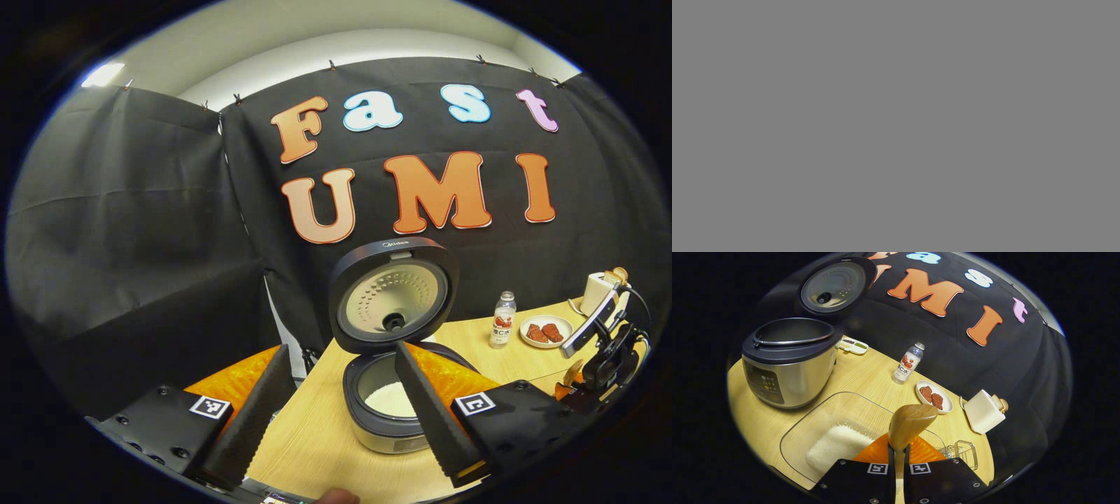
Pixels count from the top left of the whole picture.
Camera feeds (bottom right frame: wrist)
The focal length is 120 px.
**Question:** Looking at this photo, what's the depth of the pale wooden table at 868,375? Give it in millimeters. Answer in JSON.
**Answer:** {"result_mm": 420}

**Question:** Order the brown wooden spoon at 911,424 and the spot at 879,414 by distance to the camera: which is closest? Answer in JSON.
**Answer:** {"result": "brown wooden spoon at 911,424"}

**Question:** For this image, determine the depth of the spot at 809,443. Give it in millimeters. Answer in JSON.
**Answer:** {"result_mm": 132}

**Question:** Compute the depth of the spot at 891,320 in camera coordinates. Give it in millimeters. Answer in JSON.
**Answer:** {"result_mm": 579}

**Question:** Can you tell if the spot at 924,305 is more than 300 millimeters away from the camera? Answer in JSON.
**Answer:** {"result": true}

**Question:** Is the camera more than 440 millimeters away from the spot at 827,383? Answer in JSON.
**Answer:** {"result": false}

**Question:** Distance of the spot at 931,307 from the lens? Give it in millimeters. Answer in JSON.
**Answer:** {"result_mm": 493}

